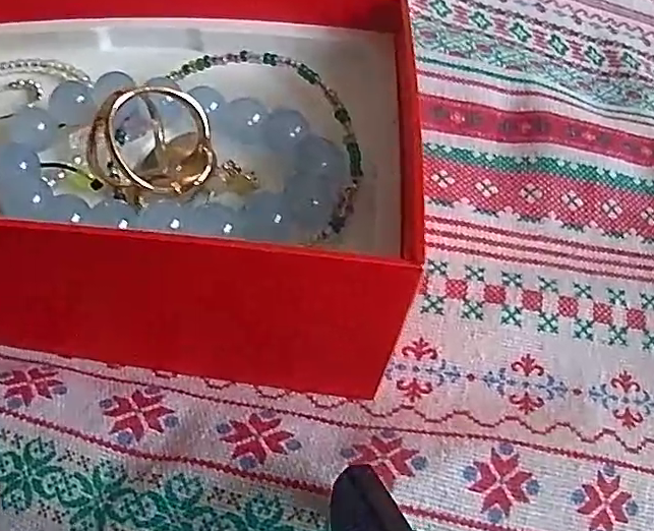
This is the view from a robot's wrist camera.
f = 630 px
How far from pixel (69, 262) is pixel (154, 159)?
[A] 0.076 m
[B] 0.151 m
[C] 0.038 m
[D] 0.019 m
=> [C] 0.038 m
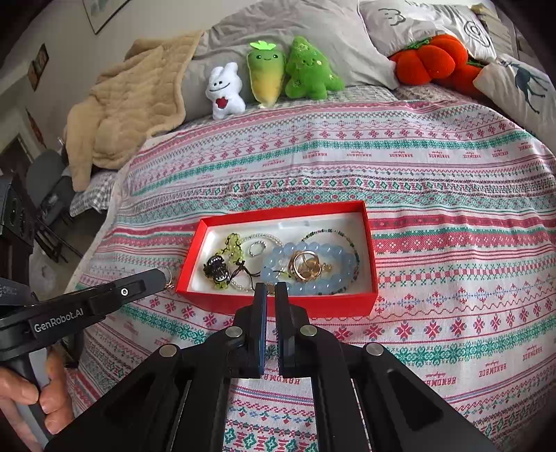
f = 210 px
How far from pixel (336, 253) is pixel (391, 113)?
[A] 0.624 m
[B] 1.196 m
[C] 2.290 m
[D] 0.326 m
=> [D] 0.326 m
